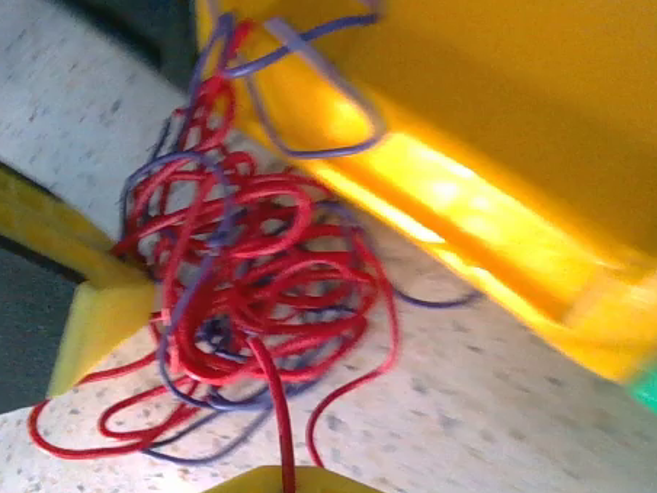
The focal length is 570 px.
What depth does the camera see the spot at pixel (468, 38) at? 16 cm
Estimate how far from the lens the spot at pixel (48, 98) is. 22 cm
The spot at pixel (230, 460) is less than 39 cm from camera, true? yes
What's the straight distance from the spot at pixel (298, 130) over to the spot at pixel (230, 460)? 10 cm
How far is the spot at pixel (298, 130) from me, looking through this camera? 14 cm
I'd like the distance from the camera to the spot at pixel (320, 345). 16 cm
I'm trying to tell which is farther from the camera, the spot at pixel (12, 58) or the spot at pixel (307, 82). the spot at pixel (12, 58)
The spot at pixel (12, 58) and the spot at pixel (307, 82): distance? 17 cm
